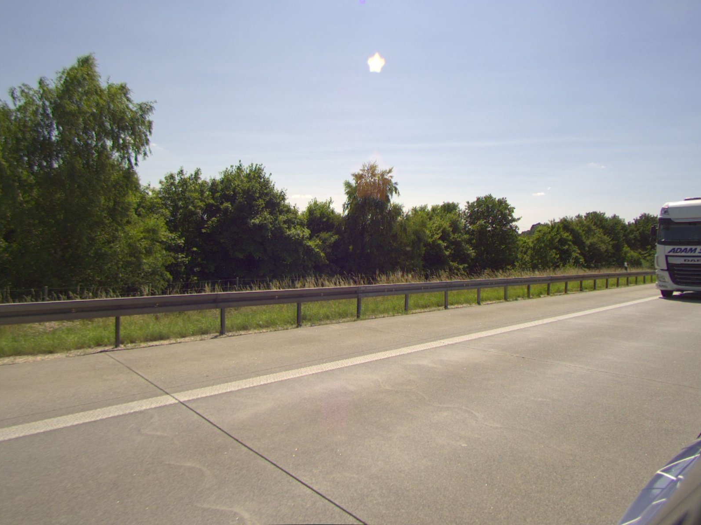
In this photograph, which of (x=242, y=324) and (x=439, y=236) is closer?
(x=242, y=324)

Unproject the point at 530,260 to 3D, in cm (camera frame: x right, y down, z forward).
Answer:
(1933, -22, 4825)

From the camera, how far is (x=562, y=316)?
1162 centimetres

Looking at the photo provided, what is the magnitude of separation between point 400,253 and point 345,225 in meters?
5.75

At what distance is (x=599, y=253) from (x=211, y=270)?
228 ft

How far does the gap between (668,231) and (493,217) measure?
40236 millimetres

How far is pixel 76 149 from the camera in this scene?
59.6 ft

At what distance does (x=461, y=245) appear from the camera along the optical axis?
174ft

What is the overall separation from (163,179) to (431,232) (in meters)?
27.0

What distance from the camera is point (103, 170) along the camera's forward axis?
71.9ft

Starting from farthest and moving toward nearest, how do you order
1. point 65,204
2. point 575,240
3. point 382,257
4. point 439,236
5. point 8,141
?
point 575,240, point 439,236, point 382,257, point 8,141, point 65,204

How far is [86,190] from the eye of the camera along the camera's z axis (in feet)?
64.7

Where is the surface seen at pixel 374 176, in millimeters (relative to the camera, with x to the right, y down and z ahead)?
(2136, -7633, 39906)

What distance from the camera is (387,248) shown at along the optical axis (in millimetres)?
38499

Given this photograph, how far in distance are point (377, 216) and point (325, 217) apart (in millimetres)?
4580

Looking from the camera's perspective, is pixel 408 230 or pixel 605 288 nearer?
pixel 605 288

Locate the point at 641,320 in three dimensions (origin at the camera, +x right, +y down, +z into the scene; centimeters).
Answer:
(690, 134, 1086)

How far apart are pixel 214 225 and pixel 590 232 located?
71.3 m

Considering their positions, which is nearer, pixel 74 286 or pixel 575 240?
pixel 74 286

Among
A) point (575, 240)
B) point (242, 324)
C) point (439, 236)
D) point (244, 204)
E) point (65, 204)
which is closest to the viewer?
point (242, 324)

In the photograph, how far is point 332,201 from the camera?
40.5m

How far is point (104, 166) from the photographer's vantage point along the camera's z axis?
22541 mm

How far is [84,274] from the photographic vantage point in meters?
18.6
